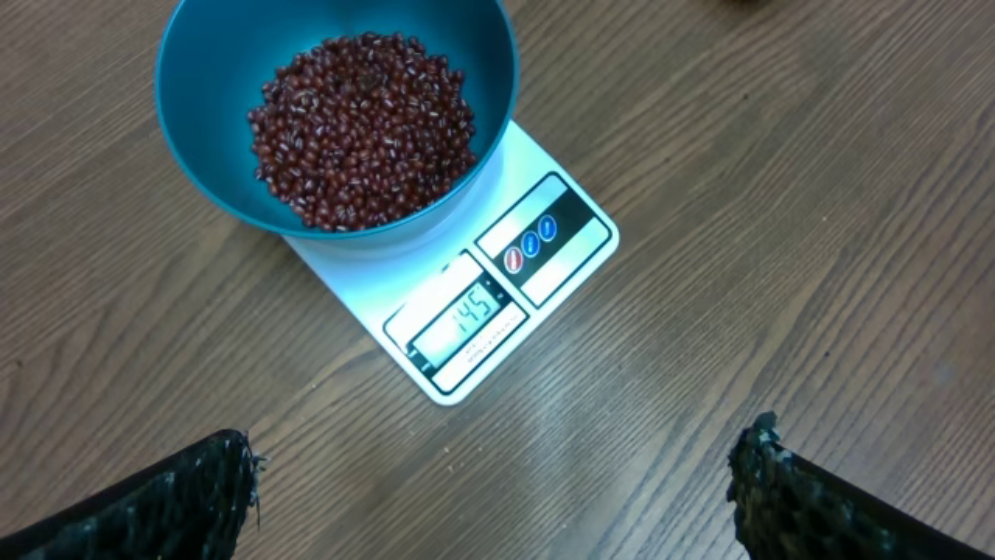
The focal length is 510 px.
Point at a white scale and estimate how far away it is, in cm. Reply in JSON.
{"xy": [451, 294], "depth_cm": 29.6}
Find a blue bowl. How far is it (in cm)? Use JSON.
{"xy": [229, 38], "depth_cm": 26.3}
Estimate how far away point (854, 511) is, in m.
0.066
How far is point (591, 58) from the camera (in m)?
0.355
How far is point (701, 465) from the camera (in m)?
0.299
